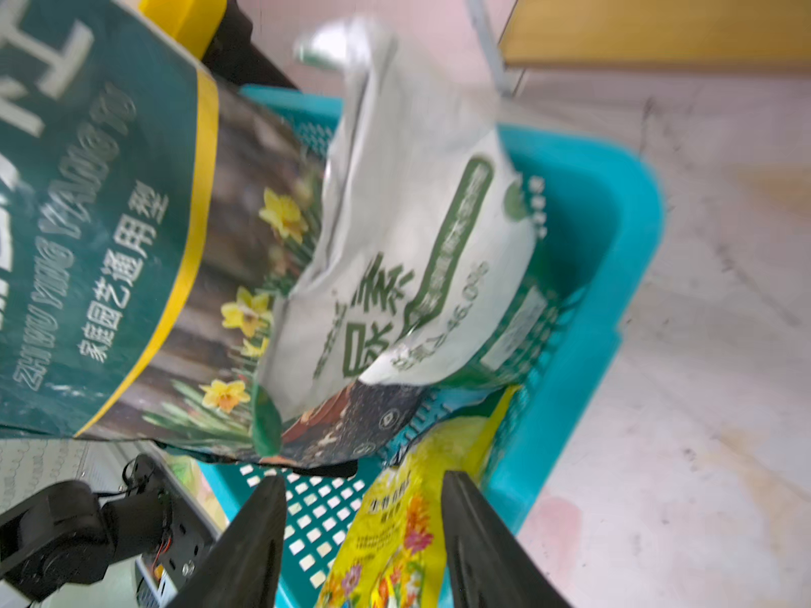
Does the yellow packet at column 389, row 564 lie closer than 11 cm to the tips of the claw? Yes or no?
Yes
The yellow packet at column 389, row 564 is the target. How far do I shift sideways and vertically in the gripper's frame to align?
Right: 1.1 cm, then down: 5.5 cm
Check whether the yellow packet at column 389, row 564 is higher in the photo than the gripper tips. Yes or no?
No
